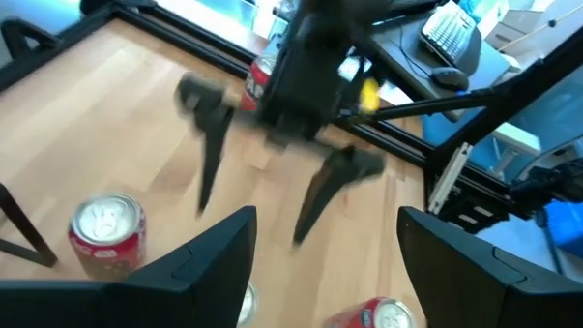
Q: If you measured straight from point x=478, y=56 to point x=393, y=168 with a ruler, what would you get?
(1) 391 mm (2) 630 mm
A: (2) 630 mm
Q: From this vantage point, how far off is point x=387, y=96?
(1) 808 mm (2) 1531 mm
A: (1) 808 mm
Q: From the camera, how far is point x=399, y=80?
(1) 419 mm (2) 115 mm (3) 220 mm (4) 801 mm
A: (4) 801 mm
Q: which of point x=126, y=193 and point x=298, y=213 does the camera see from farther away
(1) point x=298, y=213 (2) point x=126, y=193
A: (1) point x=298, y=213
